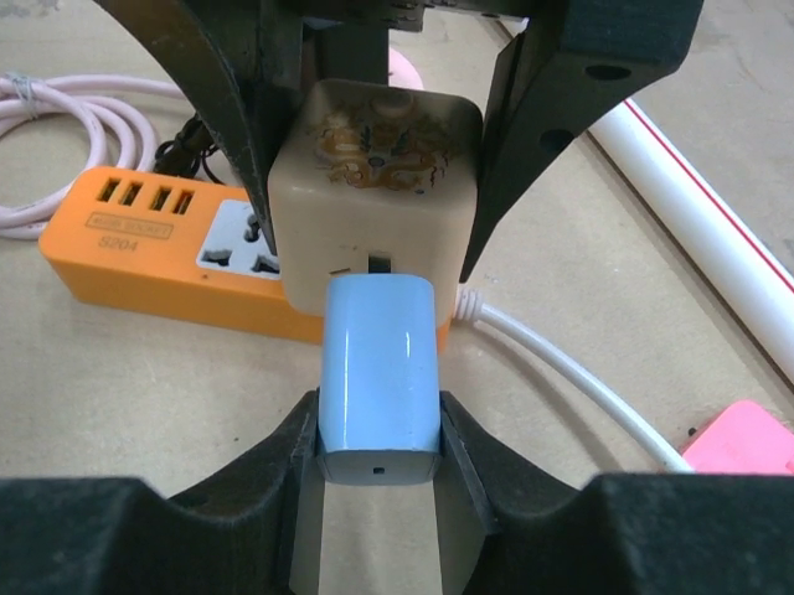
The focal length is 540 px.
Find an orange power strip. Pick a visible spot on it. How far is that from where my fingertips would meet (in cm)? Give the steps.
Where the fingertips would meet: at (381, 400), depth ≈ 14.8 cm
Orange power strip: at (128, 238), depth ≈ 20.3 cm
Forward = object depth - fingertip depth = 20.3 - 14.8 = 5.5 cm
Right of the fingertips ≈ -9.7 cm
Down from the fingertips ≈ -5.1 cm
Total distance = √(forward² + right² + down²) = √(5.5² + (-9.7)² + (-5.1)²) = 12.3 cm
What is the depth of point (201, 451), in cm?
19.2
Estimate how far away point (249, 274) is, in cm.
19.8
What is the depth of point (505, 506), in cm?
6.5
